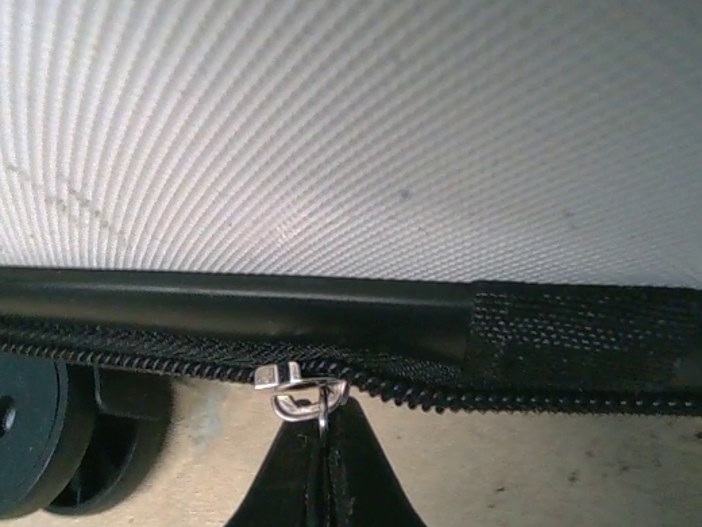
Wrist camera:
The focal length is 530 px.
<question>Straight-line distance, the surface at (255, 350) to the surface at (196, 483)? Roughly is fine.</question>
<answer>4 inches</answer>
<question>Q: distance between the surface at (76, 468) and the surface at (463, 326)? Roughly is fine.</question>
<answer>5 inches</answer>
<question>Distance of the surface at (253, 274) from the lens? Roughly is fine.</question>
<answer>4 inches</answer>
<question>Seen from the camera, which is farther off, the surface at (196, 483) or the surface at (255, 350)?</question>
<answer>the surface at (196, 483)</answer>
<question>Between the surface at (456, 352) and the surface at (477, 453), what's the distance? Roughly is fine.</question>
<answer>4 inches</answer>
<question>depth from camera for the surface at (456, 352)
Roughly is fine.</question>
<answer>4 inches</answer>
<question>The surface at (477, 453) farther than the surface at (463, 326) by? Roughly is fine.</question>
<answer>3 inches</answer>
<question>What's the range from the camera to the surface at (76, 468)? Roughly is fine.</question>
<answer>6 inches</answer>
